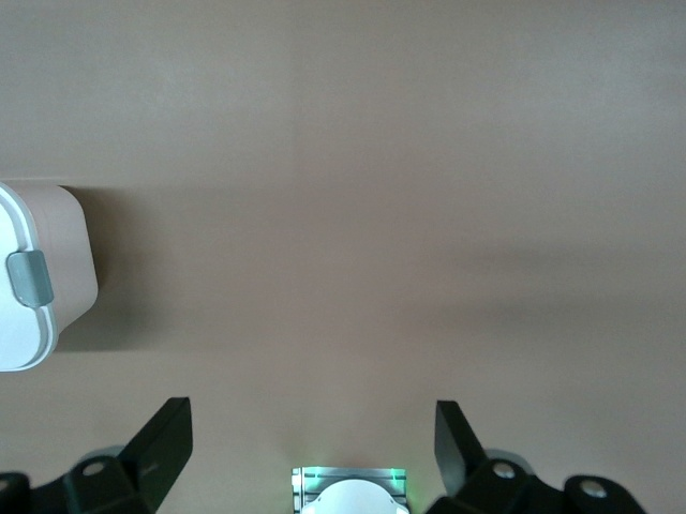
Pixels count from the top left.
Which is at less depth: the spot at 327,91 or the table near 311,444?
The spot at 327,91
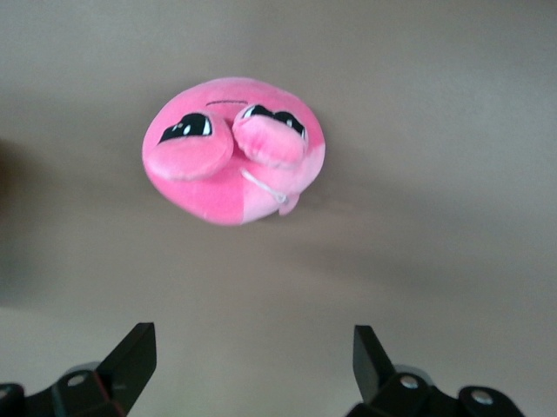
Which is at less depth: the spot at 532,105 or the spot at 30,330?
The spot at 532,105
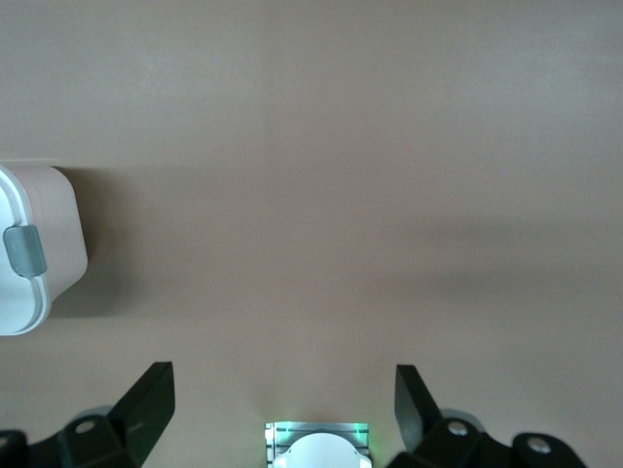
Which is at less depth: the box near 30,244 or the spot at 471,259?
The box near 30,244
